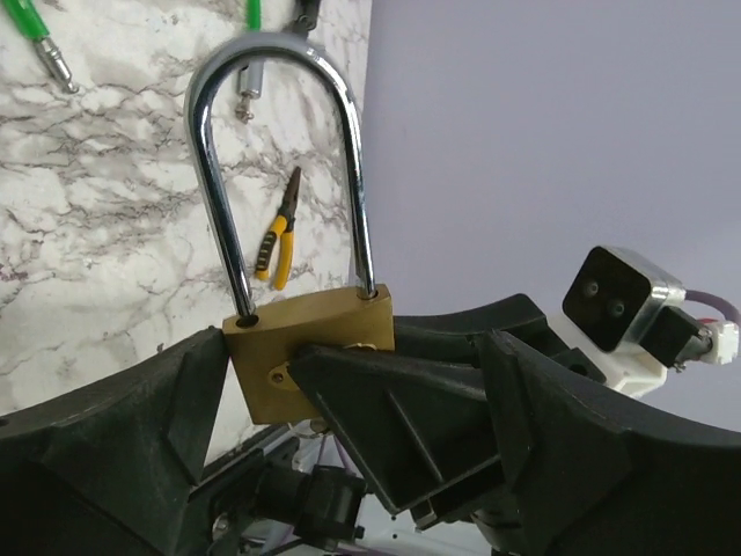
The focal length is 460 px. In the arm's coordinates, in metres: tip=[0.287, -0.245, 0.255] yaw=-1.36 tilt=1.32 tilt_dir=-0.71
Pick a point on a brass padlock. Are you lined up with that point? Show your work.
Brass padlock: at (345, 317)
Spot straight below the gripper: (337, 339)
Error right in the image ≈ 0.000 m
Error up in the image ≈ 0.007 m
Image right, in the arm's axes = (cos(yaw), sin(yaw)) = (cos(-1.36), sin(-1.36)) = (0.209, -0.978)
Image up, in the arm's axes = (-sin(yaw), cos(yaw)) = (0.978, 0.209)
Move = error right × image right + error up × image up = 0.000 × (0.209, -0.978) + 0.007 × (0.978, 0.209) = (0.007, 0.001) m
Target = tip + move = (0.287, -0.245) + (0.007, 0.001) = (0.294, -0.244) m
Length of the move = √(0.007² + 0.001²) = 0.007 m
Lined up (within 0.02 m)? 0.007 < 0.02, so yes
